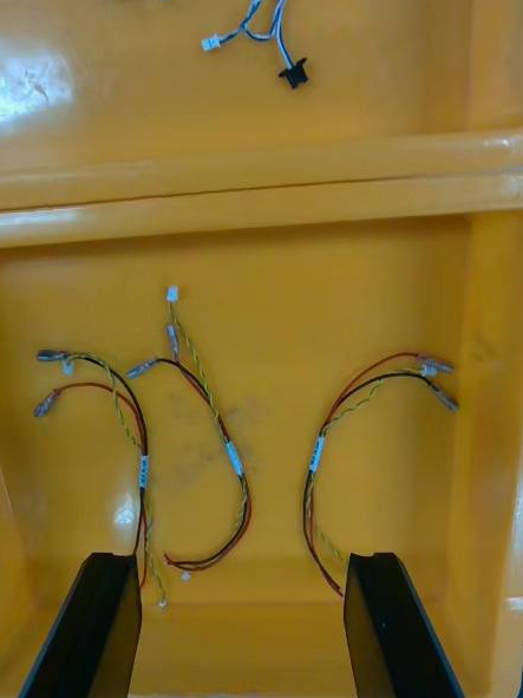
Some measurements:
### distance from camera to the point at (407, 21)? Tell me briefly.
Relative to the camera, the point at (407, 21) sits at a depth of 223 millimeters.

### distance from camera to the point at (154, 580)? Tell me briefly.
Relative to the camera, the point at (154, 580) sits at a depth of 334 millimeters.

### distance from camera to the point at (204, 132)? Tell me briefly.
Relative to the camera, the point at (204, 132) sits at a depth of 240 millimeters.

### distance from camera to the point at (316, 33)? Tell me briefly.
Relative to the camera, the point at (316, 33) sits at a depth of 225 millimeters.

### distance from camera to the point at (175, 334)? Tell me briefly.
Relative to the camera, the point at (175, 334) sits at a depth of 274 millimeters.

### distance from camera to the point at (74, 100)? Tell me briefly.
Relative to the camera, the point at (74, 100) sits at a depth of 236 millimeters.

